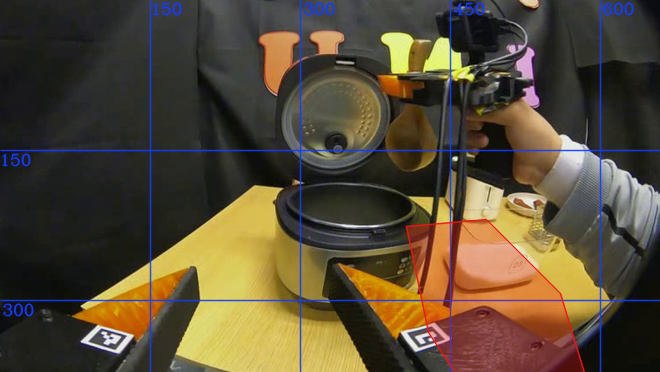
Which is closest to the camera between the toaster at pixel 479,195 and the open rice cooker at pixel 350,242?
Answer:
The open rice cooker
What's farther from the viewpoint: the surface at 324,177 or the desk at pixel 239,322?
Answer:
The surface at 324,177
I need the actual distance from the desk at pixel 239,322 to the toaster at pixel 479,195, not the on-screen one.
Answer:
Approx. 66.1 centimeters
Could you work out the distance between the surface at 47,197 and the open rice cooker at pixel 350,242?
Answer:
Approx. 80.5 centimeters
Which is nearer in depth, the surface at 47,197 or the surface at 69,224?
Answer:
The surface at 47,197
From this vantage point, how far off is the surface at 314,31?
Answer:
Approx. 91.4 centimeters
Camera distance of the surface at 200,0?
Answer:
Approx. 80.4 centimeters
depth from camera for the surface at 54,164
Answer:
Approx. 47.7 centimeters
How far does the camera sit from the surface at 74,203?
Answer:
Approx. 55.6 centimeters
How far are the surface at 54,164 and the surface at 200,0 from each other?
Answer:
Approx. 92.1 centimeters
